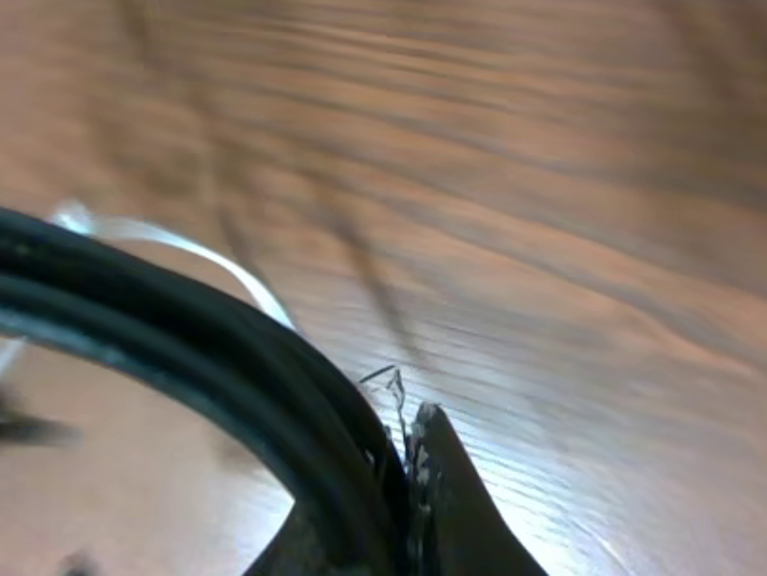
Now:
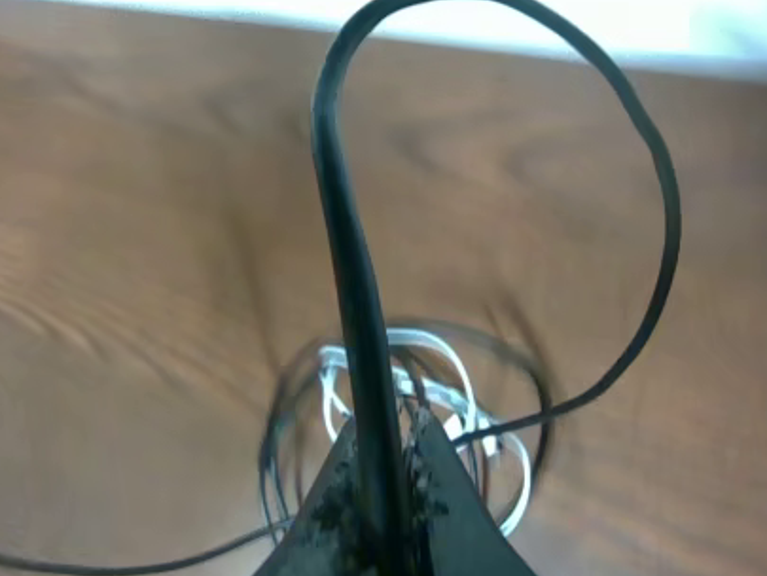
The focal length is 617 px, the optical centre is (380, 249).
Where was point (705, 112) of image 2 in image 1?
out of view
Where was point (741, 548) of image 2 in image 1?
out of view
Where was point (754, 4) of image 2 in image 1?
out of view
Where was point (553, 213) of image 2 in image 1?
out of view
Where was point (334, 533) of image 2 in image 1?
on the gripper
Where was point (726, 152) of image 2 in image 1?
out of view
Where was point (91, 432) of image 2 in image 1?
out of view
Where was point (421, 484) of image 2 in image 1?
on the gripper
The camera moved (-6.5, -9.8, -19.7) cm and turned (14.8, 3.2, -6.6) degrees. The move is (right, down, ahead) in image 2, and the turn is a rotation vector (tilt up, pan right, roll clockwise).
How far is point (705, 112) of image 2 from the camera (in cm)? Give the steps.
In image 1: out of view, so can't triangulate
Depth ≈ 45.4 cm
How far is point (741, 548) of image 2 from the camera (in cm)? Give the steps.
In image 1: out of view, so can't triangulate
Depth ≈ 36.2 cm
